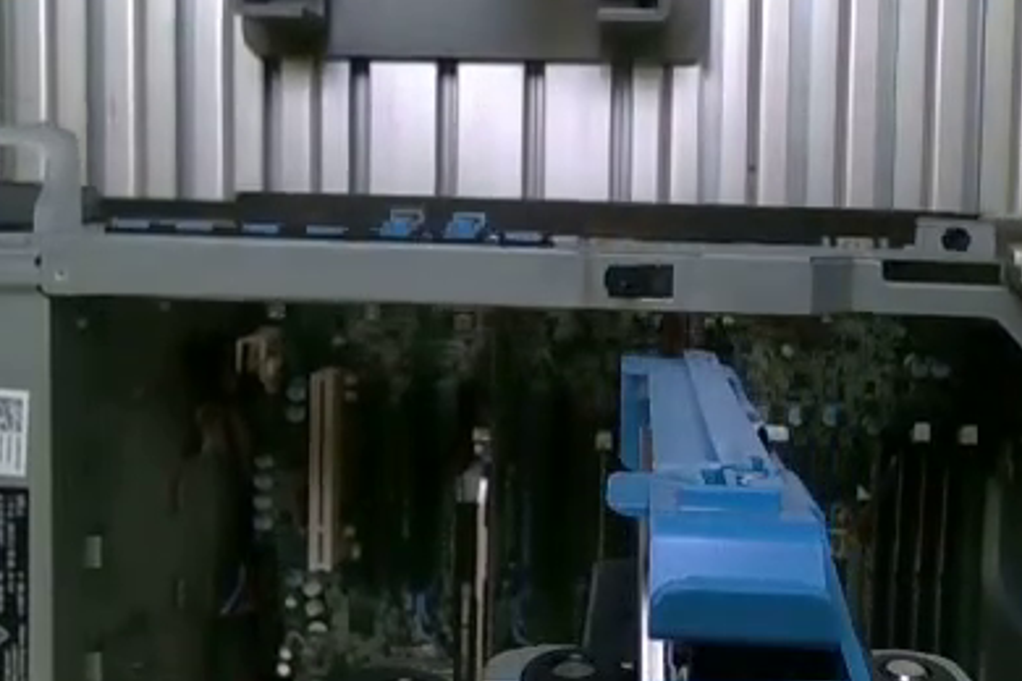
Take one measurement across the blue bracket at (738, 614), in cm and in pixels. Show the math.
Actual span ≈ 2.1 cm
Endpoints: (648, 627), (843, 599)
Span in the image = √((843 - 648)² + (627 - 599)²) = 197 px
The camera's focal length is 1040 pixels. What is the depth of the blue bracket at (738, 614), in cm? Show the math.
Depth = focal length × actual span / span in the image = 1040 × 2.1 / 197 = 11.1 cm
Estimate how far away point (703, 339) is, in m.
0.451
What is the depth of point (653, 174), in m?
0.464
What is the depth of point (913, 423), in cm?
45.6
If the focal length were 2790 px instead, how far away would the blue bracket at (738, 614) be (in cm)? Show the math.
Depth = focal length × actual span / span in the image = 2790 × 2.1 / 197 = 29.7 cm
